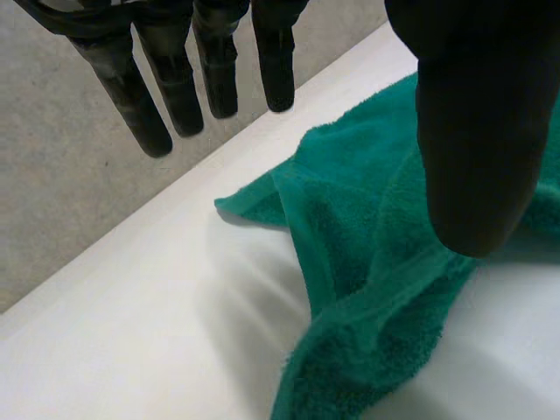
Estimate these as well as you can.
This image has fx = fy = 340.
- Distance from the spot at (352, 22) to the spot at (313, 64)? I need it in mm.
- approx. 148 millimetres
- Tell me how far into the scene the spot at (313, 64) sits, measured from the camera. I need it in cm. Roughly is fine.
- approx. 77 centimetres
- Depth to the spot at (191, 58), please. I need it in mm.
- approx. 647 millimetres
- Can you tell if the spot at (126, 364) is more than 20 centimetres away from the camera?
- yep
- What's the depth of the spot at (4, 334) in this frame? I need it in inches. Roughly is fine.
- approx. 19 inches
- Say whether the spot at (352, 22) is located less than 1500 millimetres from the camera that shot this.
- yep
